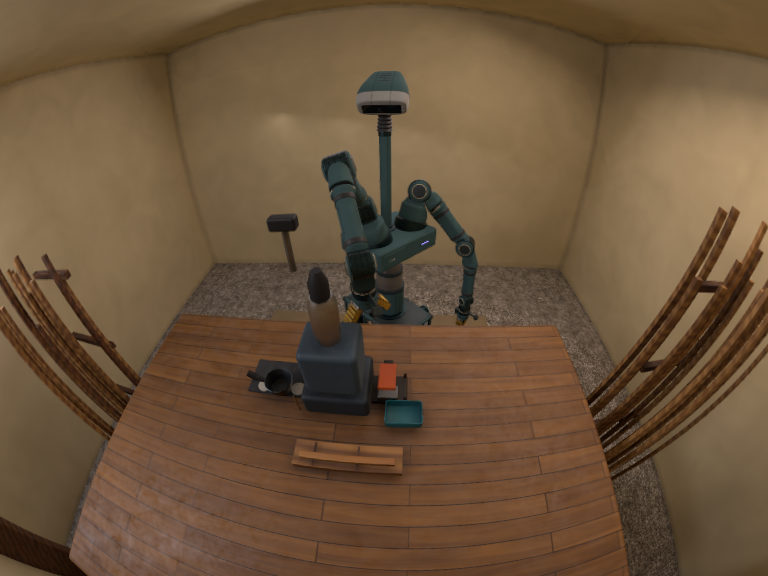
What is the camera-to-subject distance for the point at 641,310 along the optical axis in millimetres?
1599

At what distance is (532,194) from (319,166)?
1.938 metres

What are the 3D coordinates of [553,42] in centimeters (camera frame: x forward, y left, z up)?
(154.7, -136.2, 197.2)

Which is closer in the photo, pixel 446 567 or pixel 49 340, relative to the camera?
pixel 446 567

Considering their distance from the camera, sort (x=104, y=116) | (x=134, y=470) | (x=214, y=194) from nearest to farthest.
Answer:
(x=134, y=470) < (x=104, y=116) < (x=214, y=194)

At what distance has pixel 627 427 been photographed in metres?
1.059

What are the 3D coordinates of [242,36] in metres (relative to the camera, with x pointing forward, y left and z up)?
(1.645, 1.164, 2.069)

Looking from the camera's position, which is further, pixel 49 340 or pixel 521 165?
pixel 521 165

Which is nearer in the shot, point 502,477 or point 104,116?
point 502,477

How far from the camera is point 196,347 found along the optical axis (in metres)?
1.039

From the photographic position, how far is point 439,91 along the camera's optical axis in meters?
1.960

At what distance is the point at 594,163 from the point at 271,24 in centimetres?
301.4

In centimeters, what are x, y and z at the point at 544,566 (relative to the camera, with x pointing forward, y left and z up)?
(43.6, -40.2, -69.8)

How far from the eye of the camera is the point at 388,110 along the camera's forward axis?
1.031 m

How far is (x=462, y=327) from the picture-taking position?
112.4 centimetres

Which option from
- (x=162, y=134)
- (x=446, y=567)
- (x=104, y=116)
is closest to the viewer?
(x=446, y=567)

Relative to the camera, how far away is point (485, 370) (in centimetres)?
95.9

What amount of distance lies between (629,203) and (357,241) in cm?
224.1

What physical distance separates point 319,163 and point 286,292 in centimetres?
120.5

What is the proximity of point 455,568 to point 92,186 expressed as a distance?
2.752 meters

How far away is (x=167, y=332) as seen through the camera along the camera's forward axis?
7.358ft

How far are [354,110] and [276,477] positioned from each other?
240.9 cm

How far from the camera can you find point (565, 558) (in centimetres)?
43.7
